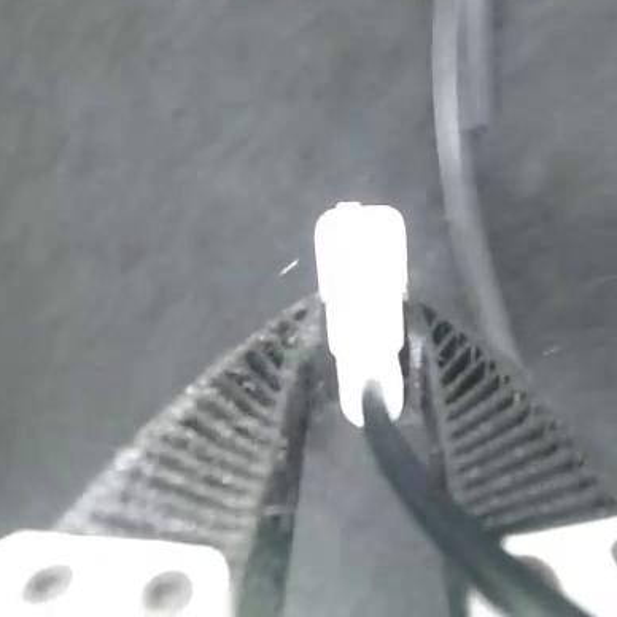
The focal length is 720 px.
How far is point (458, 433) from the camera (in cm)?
9.6
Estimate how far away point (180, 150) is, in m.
0.16
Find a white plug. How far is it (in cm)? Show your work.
Position in the image: (358, 285)
Endpoints: (326, 315), (402, 312)
Size in the image = √((402 − 326)² + (315 − 312)²) = 76 px
True size ≈ 1.3 cm
Distance from the camera = focal length × true size ÷ size in the image = 720 × 1.3 ÷ 76 = 12.3 cm
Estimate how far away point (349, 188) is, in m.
0.16
